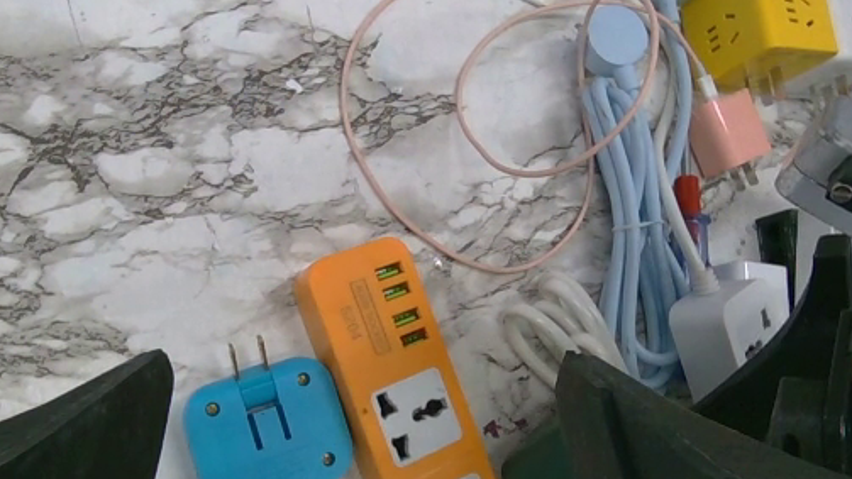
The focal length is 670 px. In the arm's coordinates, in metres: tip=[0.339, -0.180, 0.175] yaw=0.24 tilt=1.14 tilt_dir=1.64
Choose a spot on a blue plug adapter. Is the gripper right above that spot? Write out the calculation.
Blue plug adapter: pixel (266, 429)
Where the gripper would land: (262, 404)
Gap right in the image ≈ 0.003 m
Gap up in the image ≈ -0.010 m
Image right, in the arm's axes = (cos(yaw), sin(yaw)) = (cos(0.24), sin(0.24)) = (0.971, 0.238)
Image up, in the arm's axes = (-sin(yaw), cos(yaw)) = (-0.238, 0.971)
Move = gap right × image right + gap up × image up = 0.003 × (0.971, 0.238) + (-0.010) × (-0.238, 0.971) = (0.005, -0.009) m
Target = tip + move = (0.339, -0.180) + (0.005, -0.009) = (0.344, -0.189) m
Length of the move = √(0.005² + (-0.009)²) = 0.010 m
Lined up (within 0.02 m)? 0.010 < 0.02, so yes
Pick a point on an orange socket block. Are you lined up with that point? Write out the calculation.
Orange socket block: pixel (371, 327)
Where the gripper would land: (262, 404)
Gap right in the image ≈ 0.043 m
Gap up in the image ≈ 0.033 m
Image right, in the arm's axes = (cos(yaw), sin(yaw)) = (cos(0.24), sin(0.24)) = (0.971, 0.238)
Image up, in the arm's axes = (-sin(yaw), cos(yaw)) = (-0.238, 0.971)
Move = gap right × image right + gap up × image up = 0.043 × (0.971, 0.238) + 0.033 × (-0.238, 0.971) = (0.034, 0.042) m
Target = tip + move = (0.339, -0.180) + (0.034, 0.042) = (0.373, -0.138) m
Length of the move = √(0.034² + 0.042²) = 0.054 m
Lined up (within 0.02 m)? 0.054 ≥ 0.02, so no
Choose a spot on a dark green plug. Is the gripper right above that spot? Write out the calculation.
Dark green plug: pixel (537, 473)
Where the gripper would land: (262, 404)
Gap right in the image ≈ 0.118 m
Gap up in the image ≈ -0.028 m
Image right, in the arm's axes = (cos(yaw), sin(yaw)) = (cos(0.24), sin(0.24)) = (0.971, 0.238)
Image up, in the arm's axes = (-sin(yaw), cos(yaw)) = (-0.238, 0.971)
Move = gap right × image right + gap up × image up = 0.118 × (0.971, 0.238) + (-0.028) × (-0.238, 0.971) = (0.121, 0.001) m
Target = tip + move = (0.339, -0.180) + (0.121, 0.001) = (0.460, -0.179) m
Length of the move = √(0.121² + 0.001²) = 0.121 m
Lined up (within 0.02 m)? 0.121 ≥ 0.02, so no
